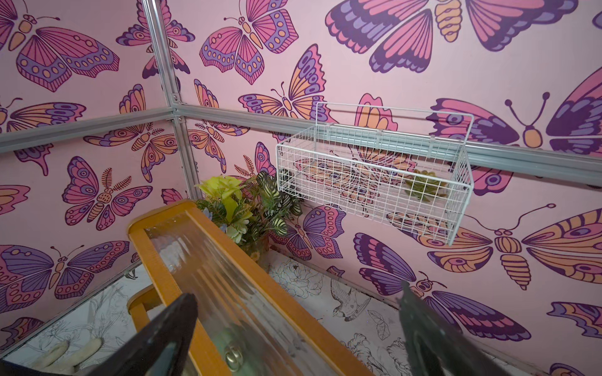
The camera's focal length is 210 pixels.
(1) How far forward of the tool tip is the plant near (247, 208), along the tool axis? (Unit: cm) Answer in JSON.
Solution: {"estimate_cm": 37.2}
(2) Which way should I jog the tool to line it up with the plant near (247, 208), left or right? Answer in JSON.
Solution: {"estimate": "left"}
